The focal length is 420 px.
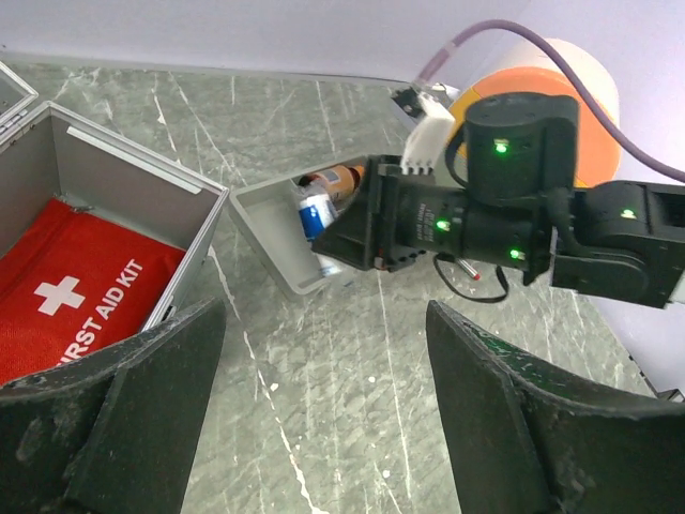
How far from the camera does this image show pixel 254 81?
0.64 metres

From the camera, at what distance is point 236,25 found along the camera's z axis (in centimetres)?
58.7

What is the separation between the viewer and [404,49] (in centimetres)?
77.1

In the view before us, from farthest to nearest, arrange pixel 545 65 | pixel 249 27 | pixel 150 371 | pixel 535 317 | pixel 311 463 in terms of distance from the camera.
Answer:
pixel 535 317
pixel 249 27
pixel 545 65
pixel 311 463
pixel 150 371

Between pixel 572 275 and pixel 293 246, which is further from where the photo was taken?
pixel 293 246

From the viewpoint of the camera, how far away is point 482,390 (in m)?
0.09

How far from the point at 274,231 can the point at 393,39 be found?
45.9 centimetres

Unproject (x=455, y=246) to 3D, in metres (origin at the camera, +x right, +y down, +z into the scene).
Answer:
(0.089, -0.010, 0.327)

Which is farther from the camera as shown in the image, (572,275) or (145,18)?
(145,18)

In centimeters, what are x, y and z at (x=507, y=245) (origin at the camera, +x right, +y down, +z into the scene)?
(12.0, -1.0, 30.2)

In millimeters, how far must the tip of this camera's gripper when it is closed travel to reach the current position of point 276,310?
319

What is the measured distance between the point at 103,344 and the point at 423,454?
0.33m

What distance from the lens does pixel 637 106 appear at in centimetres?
66.9

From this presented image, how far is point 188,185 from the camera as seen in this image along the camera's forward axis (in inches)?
14.07

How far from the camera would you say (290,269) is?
19.34 inches

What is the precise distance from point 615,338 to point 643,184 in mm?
522

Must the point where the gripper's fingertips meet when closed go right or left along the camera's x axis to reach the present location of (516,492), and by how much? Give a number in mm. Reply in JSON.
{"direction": "right", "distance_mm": 30}

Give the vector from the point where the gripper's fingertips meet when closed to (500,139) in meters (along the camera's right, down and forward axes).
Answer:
(0.097, -0.093, 0.109)

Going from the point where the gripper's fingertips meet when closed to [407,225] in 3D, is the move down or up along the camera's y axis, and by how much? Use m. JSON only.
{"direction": "up", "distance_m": 0.047}

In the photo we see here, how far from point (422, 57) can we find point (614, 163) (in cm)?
44.0

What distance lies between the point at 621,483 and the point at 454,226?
0.28 m

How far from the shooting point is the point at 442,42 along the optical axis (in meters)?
0.79

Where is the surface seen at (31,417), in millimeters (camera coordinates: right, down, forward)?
(-44, 22, 59)

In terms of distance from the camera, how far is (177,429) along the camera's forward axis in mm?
109

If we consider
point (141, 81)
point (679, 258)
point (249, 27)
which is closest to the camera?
point (679, 258)

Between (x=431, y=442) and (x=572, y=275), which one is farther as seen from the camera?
(x=431, y=442)
